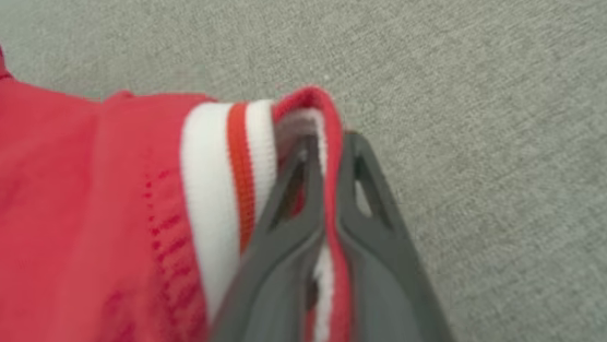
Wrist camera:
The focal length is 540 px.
- Going by depth from the camera, is the spot at pixel <394, 111> the nearer one relative to the spot at pixel <107, 83>?
- yes
- Going by depth from the camera, is the spot at pixel <23, 32> the nearer one relative to the spot at pixel <514, 310>?
- no
- Length of the straight line joining the spot at pixel <107, 83> and the spot at pixel <514, 310> in cm? Round it.
- 16 centimeters
